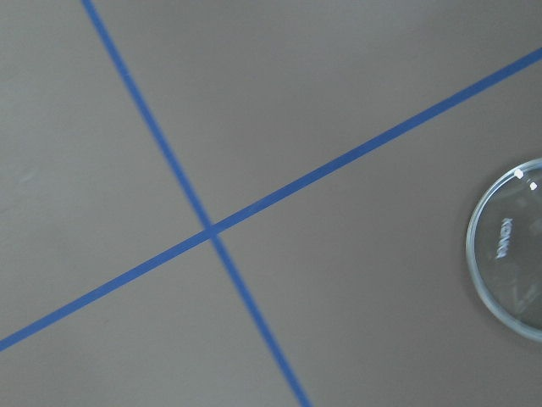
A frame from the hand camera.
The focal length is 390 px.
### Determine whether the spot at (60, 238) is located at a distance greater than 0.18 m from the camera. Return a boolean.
true

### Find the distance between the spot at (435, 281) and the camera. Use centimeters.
Around 37.0 cm.

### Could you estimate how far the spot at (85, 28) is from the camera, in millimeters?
It's about 405 mm away.

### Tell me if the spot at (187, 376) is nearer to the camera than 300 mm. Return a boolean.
false

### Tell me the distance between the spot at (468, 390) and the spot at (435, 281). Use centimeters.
Looks like 10.5 cm.

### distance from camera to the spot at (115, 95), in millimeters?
The depth is 401 mm.

